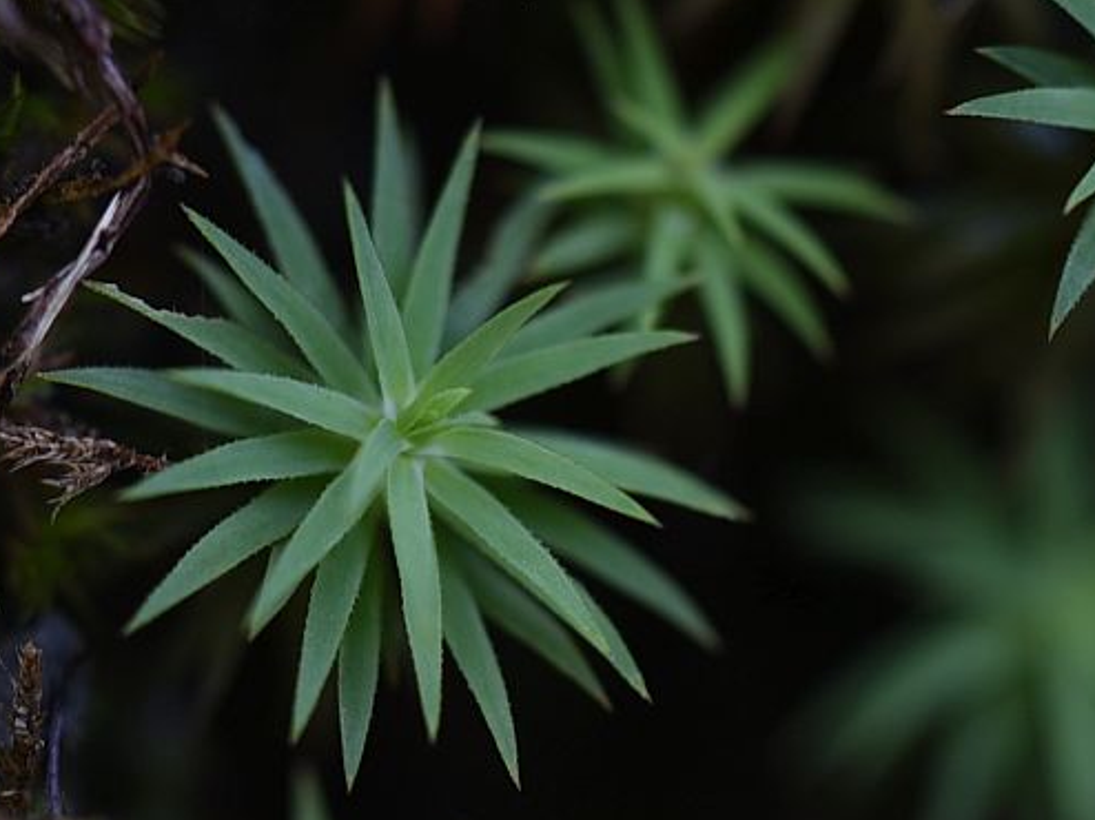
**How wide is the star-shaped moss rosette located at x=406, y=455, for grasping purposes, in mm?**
21 mm

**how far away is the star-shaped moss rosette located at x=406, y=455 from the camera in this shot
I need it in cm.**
8.3 cm

